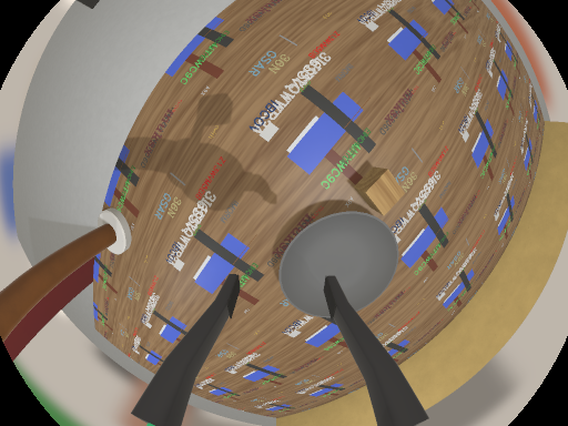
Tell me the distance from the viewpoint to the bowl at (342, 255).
28.6 centimeters.
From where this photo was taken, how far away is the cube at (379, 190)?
21.8 centimeters.
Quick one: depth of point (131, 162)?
24.4 centimeters.
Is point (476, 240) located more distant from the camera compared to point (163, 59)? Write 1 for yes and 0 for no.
0
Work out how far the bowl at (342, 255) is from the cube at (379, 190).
12.0 centimeters.
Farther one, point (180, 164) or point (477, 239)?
Point (477, 239).
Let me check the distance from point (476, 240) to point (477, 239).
0.5 centimeters.
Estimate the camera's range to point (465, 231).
28.6 centimeters.
